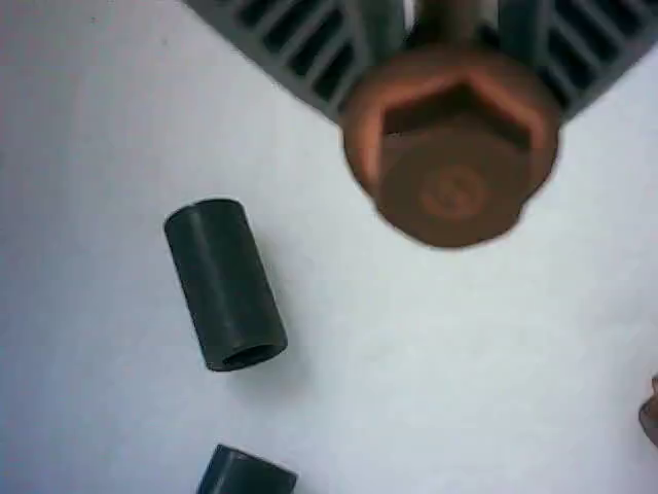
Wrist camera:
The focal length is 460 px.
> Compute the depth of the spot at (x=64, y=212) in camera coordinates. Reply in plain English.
23.0 centimetres from the camera.
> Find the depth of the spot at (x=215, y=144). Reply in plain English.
I'd say 22.1 centimetres.
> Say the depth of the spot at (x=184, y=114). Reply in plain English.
It's 21.7 centimetres away.
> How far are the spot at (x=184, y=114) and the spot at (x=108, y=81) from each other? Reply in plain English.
About 3.6 centimetres, straight-line.
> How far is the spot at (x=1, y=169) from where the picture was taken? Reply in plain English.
Estimated at 22.3 centimetres.
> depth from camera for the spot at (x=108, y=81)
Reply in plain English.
The spot at (x=108, y=81) sits about 21.2 centimetres away.
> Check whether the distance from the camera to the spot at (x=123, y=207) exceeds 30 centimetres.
No.
